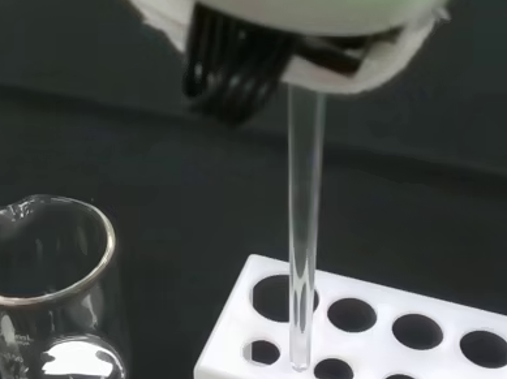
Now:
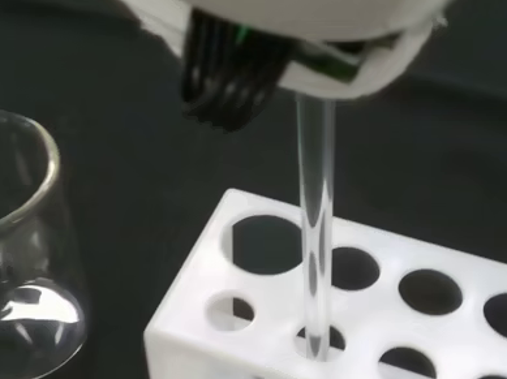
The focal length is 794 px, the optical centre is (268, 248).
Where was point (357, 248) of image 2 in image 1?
[358, 298]
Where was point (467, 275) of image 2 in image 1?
[445, 318]
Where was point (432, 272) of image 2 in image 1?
[418, 316]
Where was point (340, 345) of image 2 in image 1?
[349, 376]
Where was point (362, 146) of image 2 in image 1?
[351, 212]
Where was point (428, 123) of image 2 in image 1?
[405, 191]
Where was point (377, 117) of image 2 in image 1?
[362, 187]
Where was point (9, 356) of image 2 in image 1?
out of view
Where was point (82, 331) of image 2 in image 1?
out of view
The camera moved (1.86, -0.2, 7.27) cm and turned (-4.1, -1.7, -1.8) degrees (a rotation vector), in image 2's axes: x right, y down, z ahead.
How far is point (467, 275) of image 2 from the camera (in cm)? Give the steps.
Match in image 1: (445, 318)
Lens distortion: small
With the camera's turn undone = (445, 318) rotated by (4.1, 1.7, 1.8) degrees = (468, 267)
Disparity in y = 267 − 275 = -8 px, too small to triangulate
Estimated depth ≈ 28.9 cm
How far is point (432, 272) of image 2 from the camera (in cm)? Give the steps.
Match in image 1: (418, 316)
Lens distortion: small
With the camera's turn undone = (418, 316) rotated by (4.1, 1.7, 1.8) degrees = (441, 264)
Disparity in x = 441 − 432 = 9 px, too small to triangulate
Estimated depth ≈ 29.5 cm
